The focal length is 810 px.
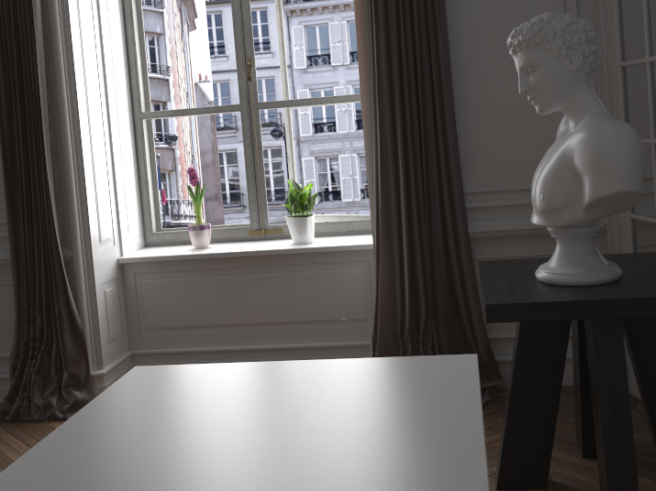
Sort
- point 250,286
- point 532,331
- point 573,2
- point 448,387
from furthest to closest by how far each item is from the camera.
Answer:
1. point 250,286
2. point 573,2
3. point 532,331
4. point 448,387

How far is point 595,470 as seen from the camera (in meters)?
3.07

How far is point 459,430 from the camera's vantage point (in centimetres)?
158

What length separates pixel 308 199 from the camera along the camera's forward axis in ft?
14.8

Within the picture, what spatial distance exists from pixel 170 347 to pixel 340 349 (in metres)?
0.98

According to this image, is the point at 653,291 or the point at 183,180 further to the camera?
the point at 183,180

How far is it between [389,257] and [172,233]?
1.57 meters

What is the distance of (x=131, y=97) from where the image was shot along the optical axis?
4.82m

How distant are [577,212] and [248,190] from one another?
2.52 meters

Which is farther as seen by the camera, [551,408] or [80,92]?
[80,92]

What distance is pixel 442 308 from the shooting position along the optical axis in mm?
3896

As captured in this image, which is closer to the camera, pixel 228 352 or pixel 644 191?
pixel 644 191

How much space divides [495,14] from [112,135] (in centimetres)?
221

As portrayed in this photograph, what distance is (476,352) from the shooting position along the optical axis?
3905 millimetres

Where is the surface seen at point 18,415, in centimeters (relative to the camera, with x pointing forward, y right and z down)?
(415, -153, 84)

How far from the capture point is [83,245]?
14.0 feet

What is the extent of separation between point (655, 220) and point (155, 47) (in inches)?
212

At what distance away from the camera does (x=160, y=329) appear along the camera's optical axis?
15.3 ft

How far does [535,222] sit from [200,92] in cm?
533

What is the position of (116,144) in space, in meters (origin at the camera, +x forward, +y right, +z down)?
(4.60, -1.20, -0.58)

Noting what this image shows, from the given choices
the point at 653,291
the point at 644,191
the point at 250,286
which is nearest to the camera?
the point at 653,291

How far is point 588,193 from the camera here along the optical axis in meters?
2.51

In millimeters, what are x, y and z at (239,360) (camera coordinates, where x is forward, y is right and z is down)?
(4610, -495, 635)
